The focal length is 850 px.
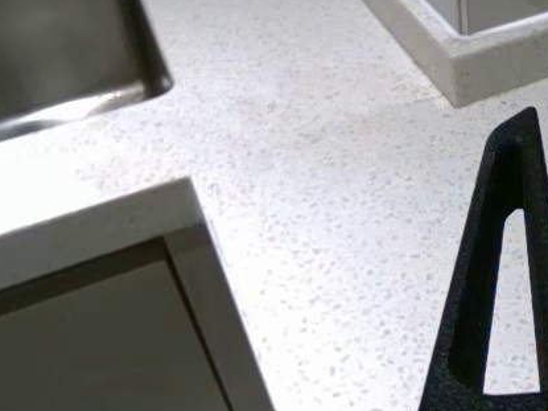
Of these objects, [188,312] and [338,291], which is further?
[188,312]

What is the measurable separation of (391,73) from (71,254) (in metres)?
0.241

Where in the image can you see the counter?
(345,112)

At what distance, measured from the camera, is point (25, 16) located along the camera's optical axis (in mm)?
995

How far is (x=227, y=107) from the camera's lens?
0.619 meters

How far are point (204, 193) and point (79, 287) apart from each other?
124 millimetres

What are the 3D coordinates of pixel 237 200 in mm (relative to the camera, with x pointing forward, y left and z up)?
(542, 20, 4)

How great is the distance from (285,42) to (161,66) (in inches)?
4.08

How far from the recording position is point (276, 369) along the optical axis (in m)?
0.437

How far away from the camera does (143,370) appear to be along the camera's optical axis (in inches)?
26.98

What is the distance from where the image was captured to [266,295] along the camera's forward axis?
18.76 inches

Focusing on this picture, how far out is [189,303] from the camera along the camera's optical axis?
2.168ft

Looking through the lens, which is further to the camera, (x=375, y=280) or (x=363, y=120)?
(x=363, y=120)

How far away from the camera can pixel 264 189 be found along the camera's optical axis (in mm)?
543

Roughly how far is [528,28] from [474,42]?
0.134 ft

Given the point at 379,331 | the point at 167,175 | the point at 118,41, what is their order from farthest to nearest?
the point at 118,41 → the point at 167,175 → the point at 379,331

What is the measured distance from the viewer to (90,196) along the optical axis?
1.876ft

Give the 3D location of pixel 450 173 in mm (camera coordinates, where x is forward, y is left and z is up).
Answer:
(518, -108, 19)
